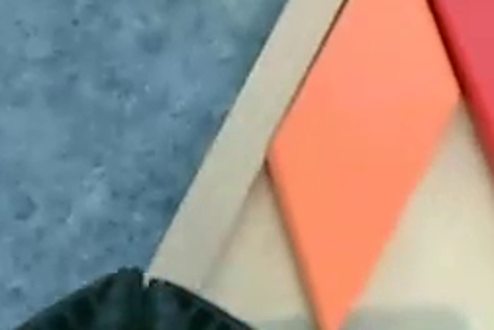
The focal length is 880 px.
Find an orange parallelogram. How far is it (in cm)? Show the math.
Location: (361, 130)
Endpoints: (295, 99), (426, 167)
Apparent size = √((426 - 295)² + (167 - 99)²) = 148 px
Physical size ≈ 2.5 cm
Distance = focal length · physical size / apparent size = 880 · 2.5 / 148 = 14.9 cm
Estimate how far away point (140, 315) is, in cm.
11.7
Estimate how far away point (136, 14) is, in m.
0.17
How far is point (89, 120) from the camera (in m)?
0.17
